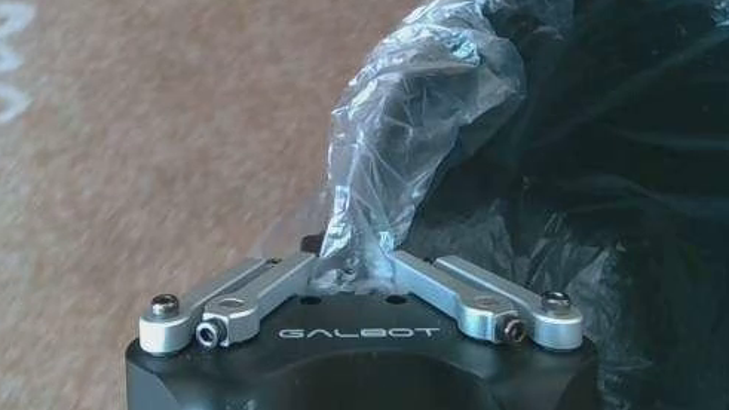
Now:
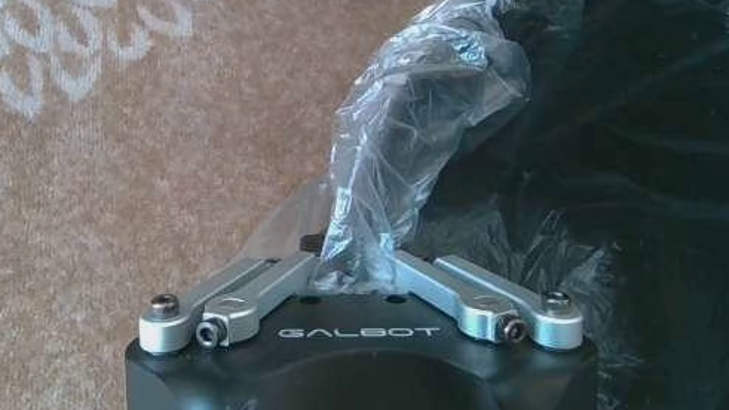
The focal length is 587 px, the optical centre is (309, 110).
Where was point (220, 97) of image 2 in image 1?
[33, 230]
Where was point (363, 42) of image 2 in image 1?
[182, 123]
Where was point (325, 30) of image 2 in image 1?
[139, 121]
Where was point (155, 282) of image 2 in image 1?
out of view
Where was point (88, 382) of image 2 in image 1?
out of view
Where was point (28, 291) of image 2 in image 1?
out of view
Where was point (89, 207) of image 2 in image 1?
out of view
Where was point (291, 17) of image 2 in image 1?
[100, 116]
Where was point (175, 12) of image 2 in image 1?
out of view
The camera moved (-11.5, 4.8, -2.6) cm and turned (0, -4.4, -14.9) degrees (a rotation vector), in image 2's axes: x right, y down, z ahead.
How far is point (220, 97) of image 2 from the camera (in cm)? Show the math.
In image 1: (33, 230)
Lens distortion: small
Without the rotation = (33, 230) rotated by (0, 4.4, 14.9) degrees = (65, 159)
Parallax in x = 65 - 220 = -155 px
Pixels from centre = 65 - 309 = -244 px
Depth = (focal length * move right - pixels from centre * move ahead) / parallax = (587 * (-11.5) - (-244) * (-2.6)) / (-155) = (-6750.5 - 634.4) / (-155) = -7384.9 / (-155) = 47.6 cm
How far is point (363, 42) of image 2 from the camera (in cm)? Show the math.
In image 1: (182, 123)
Lens distortion: small
Without the rotation = (182, 123) rotated by (0, 4.4, 14.9) degrees = (229, 96)
Parallax in x = 229 - 363 = -134 px
Pixels from centre = 229 - 309 = -80 px
Depth = (focal length * move right - pixels from centre * move ahead) / parallax = (587 * (-11.5) - (-80) * (-2.6)) / (-134) = (-6750.5 - 208) / (-134) = -6958.5 / (-134) = 51.9 cm
